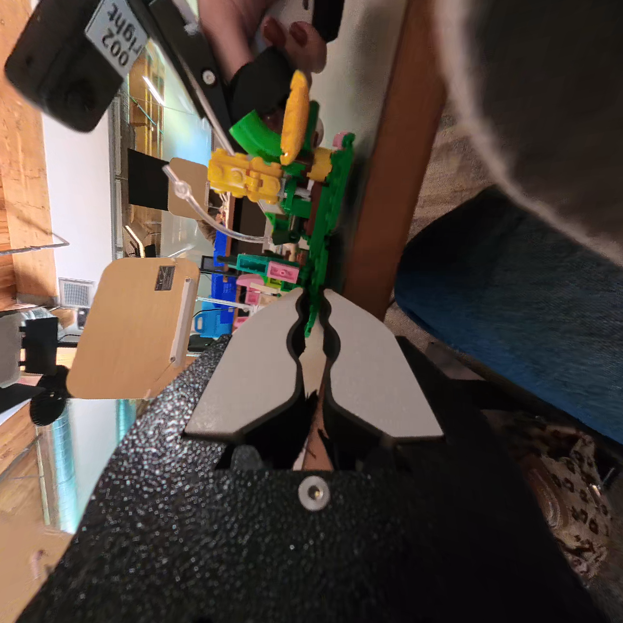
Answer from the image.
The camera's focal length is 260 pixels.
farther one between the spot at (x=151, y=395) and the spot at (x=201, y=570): the spot at (x=151, y=395)
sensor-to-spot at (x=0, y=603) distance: 34.1 cm
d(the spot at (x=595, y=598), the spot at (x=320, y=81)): 100.9 cm
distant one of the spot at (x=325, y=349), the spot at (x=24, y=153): the spot at (x=24, y=153)
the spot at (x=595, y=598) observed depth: 52.2 cm
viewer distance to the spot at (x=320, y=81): 25.0 cm
